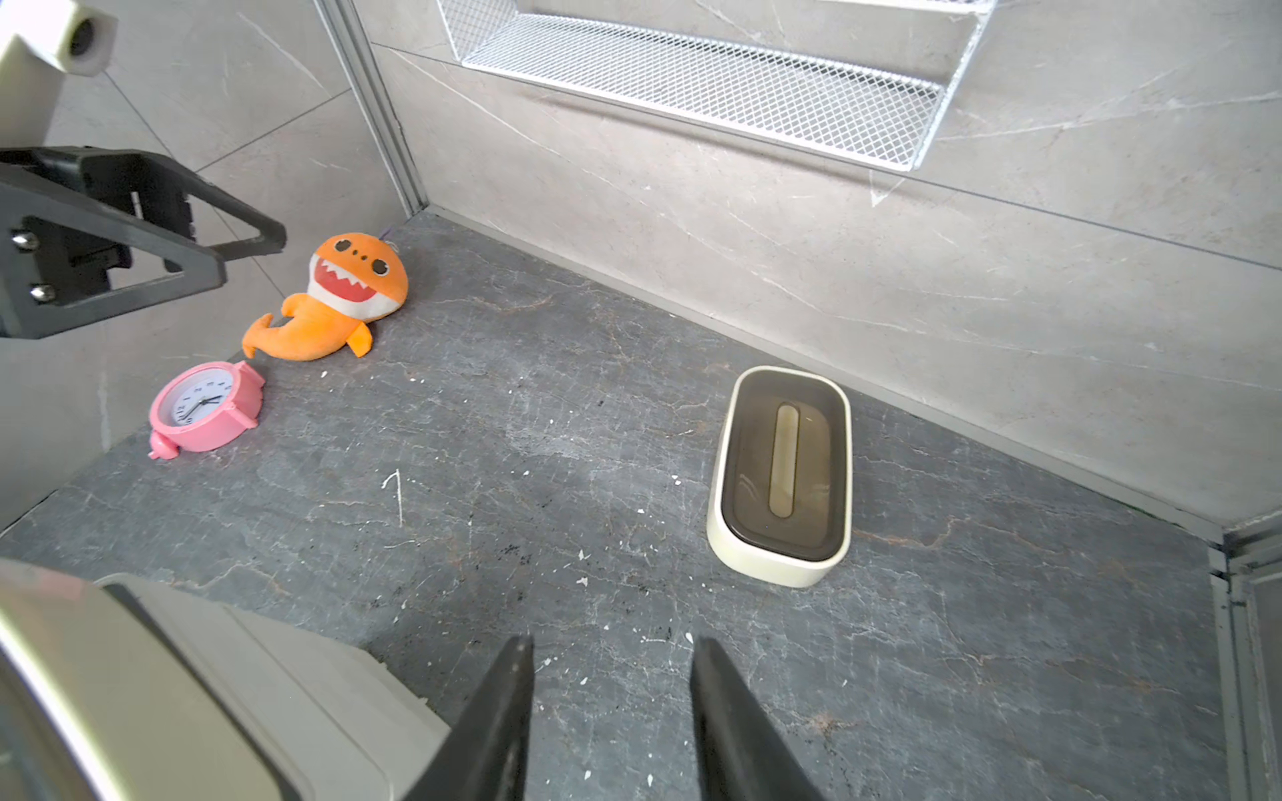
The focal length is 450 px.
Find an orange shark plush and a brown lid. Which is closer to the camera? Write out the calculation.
Orange shark plush: pixel (332, 298), depth ≈ 59.2 cm
Brown lid: pixel (779, 475), depth ≈ 42.9 cm
Depths: 42.9 < 59.2
Closer to the camera: brown lid
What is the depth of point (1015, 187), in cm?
37.0
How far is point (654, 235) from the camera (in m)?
0.608
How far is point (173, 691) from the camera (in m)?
0.171
